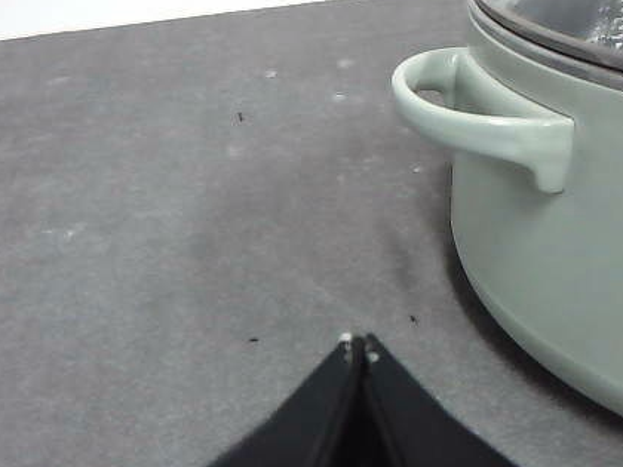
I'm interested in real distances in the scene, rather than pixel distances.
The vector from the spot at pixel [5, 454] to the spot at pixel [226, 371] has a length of 8.7 cm.
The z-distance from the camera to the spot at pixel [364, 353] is 12.0 cm.
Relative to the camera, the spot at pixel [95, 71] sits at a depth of 61.2 cm.
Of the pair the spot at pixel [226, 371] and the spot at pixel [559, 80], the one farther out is the spot at pixel [226, 371].
